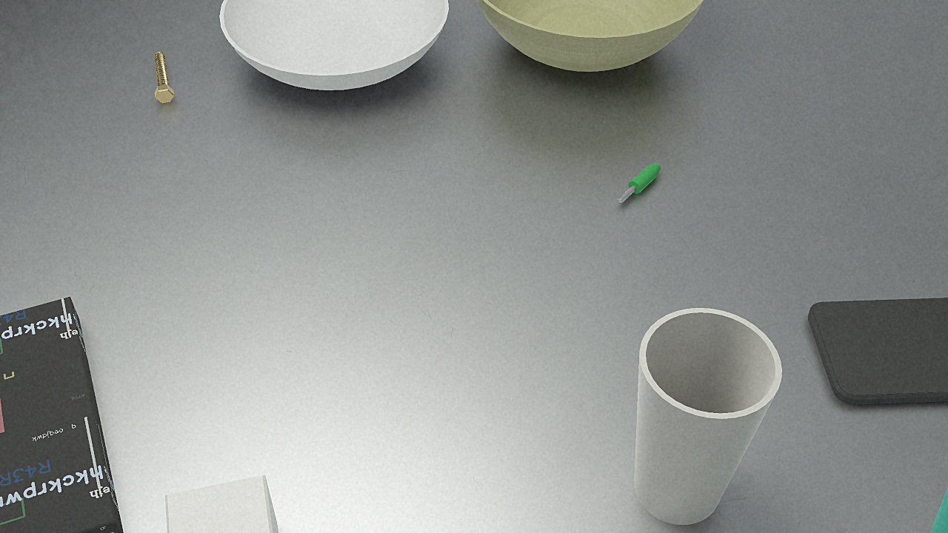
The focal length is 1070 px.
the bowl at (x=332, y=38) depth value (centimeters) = 87.3
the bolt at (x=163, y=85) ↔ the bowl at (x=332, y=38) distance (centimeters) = 14.3
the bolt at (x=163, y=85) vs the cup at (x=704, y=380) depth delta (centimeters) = 25.7
